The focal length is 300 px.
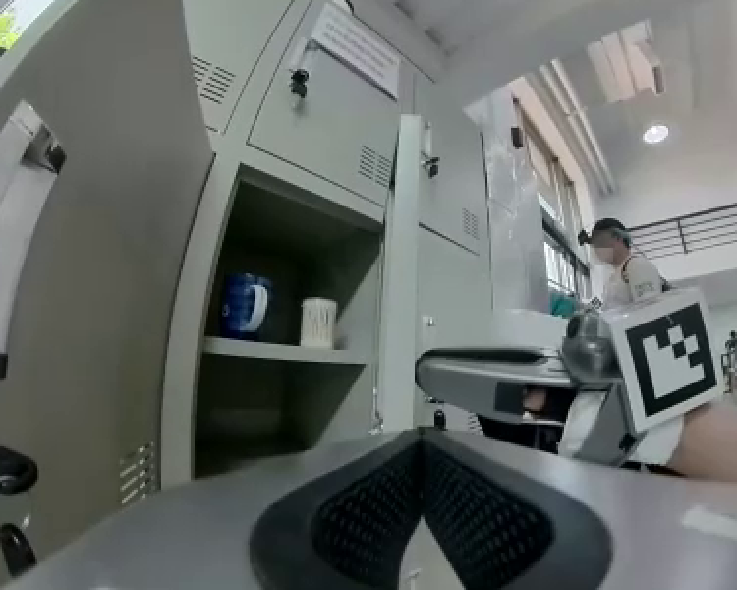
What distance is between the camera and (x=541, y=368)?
16.7 centimetres

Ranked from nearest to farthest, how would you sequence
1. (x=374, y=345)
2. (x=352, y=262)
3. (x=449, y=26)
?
(x=374, y=345) < (x=352, y=262) < (x=449, y=26)

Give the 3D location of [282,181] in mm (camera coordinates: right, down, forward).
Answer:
(-117, -148, 382)

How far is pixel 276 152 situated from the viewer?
1.230ft

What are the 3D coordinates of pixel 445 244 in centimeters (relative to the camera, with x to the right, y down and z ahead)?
(15.0, -10.1, 57.0)

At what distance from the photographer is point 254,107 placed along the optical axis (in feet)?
1.177

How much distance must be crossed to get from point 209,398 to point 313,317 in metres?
0.313

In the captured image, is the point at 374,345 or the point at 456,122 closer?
the point at 374,345

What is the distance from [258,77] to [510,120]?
8.451ft

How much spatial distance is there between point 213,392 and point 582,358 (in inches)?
23.12

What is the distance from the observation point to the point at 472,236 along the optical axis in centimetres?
63.8

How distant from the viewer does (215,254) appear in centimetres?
32.3

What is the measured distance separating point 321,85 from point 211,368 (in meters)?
0.528

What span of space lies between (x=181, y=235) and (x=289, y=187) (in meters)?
0.156

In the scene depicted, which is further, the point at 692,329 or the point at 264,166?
the point at 264,166

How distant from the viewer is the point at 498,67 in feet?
4.260

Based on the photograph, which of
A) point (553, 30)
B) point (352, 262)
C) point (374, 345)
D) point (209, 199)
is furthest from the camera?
point (553, 30)

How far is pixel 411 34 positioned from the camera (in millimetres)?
1263

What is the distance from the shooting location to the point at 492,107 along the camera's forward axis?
1.977 meters

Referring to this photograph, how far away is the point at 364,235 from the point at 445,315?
0.212 meters

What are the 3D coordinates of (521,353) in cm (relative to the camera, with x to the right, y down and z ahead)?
(11.2, 4.4, 19.8)

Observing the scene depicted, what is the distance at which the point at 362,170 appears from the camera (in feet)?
1.517

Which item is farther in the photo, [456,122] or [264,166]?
[456,122]
